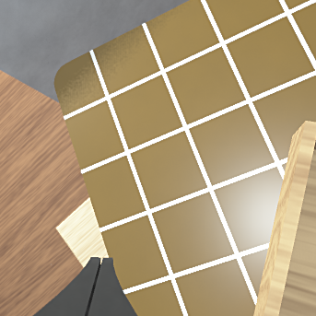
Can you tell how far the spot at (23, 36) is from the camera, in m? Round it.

about 0.51 m

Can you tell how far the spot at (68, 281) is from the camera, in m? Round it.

about 1.17 m

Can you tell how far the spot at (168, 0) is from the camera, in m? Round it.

about 0.70 m

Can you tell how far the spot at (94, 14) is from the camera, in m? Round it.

about 0.58 m

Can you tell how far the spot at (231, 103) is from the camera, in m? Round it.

about 0.25 m

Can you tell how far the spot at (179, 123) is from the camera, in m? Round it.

about 0.26 m

